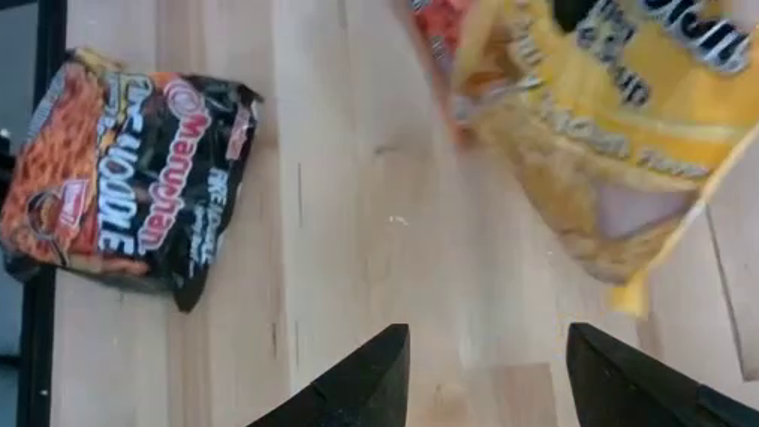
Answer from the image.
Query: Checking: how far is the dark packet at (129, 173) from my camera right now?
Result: 25 cm
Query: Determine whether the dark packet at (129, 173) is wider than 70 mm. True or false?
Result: true
